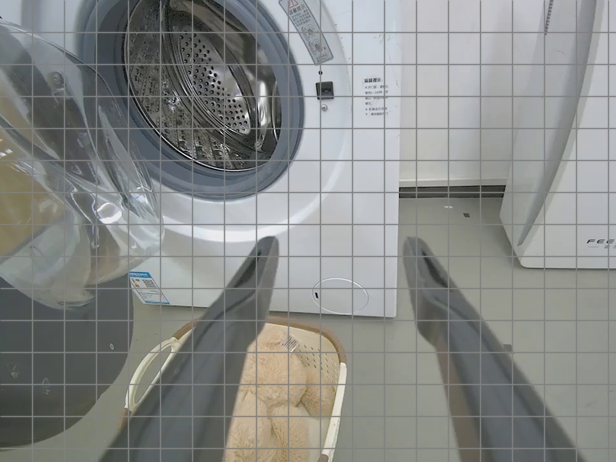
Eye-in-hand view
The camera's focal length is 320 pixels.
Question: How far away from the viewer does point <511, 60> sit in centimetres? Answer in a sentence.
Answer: Measured from the camera, point <511, 60> is 73.1 cm away.

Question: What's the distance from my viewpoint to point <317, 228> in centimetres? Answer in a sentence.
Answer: Looking through the camera, point <317, 228> is about 54.0 cm away.

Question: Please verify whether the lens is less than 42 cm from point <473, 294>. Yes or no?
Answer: No

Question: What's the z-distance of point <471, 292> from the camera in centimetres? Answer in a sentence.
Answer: Point <471, 292> is at a depth of 70.2 cm.

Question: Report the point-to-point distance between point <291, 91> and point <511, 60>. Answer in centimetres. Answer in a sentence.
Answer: The Euclidean distance from point <291, 91> to point <511, 60> measures 65.5 cm.

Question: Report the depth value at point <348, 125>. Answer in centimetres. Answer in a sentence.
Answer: Measured from the camera, point <348, 125> is 42.7 cm away.

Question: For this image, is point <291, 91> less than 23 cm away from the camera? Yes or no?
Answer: No

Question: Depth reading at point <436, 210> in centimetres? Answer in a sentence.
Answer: Along the camera's viewing axis, point <436, 210> is 97.4 cm out.

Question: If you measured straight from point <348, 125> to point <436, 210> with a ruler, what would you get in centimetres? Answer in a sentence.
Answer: From point <348, 125> to point <436, 210> it is 65.6 cm.

